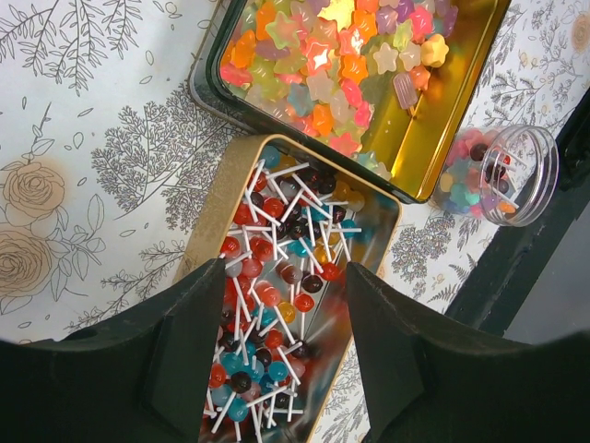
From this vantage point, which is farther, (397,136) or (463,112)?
(397,136)

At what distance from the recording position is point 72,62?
7.18 inches

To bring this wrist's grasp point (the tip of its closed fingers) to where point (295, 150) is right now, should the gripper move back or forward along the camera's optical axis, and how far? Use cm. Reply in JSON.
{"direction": "forward", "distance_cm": 6.4}

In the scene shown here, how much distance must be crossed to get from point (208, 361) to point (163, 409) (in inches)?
1.73

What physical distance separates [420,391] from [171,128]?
19.3 cm

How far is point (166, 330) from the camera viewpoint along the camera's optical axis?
0.081m

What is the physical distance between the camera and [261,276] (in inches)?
10.23

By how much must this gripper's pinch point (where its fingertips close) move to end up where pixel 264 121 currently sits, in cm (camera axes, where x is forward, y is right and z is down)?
(4.0, -1.1, -7.2)

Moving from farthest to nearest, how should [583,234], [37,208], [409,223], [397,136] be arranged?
[583,234] > [409,223] > [397,136] > [37,208]

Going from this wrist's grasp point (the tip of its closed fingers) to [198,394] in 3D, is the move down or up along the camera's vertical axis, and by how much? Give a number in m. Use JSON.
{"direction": "down", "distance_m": 0.034}

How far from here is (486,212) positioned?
293mm

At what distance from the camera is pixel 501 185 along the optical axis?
29.7 cm

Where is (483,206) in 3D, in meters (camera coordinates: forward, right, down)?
(0.291, 0.159, -0.015)

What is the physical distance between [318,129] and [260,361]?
0.540 ft

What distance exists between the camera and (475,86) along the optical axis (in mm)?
249

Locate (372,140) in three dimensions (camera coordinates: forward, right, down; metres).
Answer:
(0.278, 0.066, -0.065)

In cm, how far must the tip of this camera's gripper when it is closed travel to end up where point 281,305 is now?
12.2

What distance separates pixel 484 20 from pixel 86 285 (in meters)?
0.320

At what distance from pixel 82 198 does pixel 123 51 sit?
0.271 ft

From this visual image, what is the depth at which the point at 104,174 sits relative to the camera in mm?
200

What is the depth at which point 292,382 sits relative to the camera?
0.262 meters

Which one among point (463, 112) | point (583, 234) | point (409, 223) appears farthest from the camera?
point (583, 234)

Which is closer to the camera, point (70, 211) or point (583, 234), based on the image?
point (70, 211)

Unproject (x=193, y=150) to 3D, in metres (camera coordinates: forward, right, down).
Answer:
(0.220, -0.058, -0.045)

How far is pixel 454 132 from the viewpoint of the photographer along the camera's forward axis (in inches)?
9.86

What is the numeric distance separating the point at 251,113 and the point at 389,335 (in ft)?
0.443

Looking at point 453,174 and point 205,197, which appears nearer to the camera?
point 205,197
